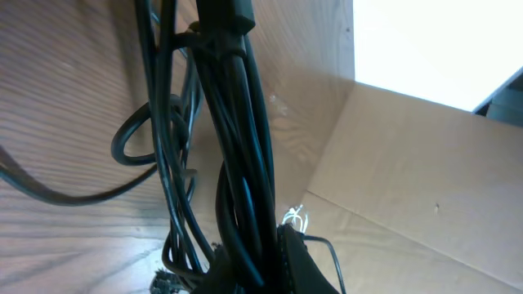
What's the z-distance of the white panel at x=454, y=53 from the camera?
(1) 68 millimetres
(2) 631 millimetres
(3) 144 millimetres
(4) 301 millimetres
(2) 631 millimetres
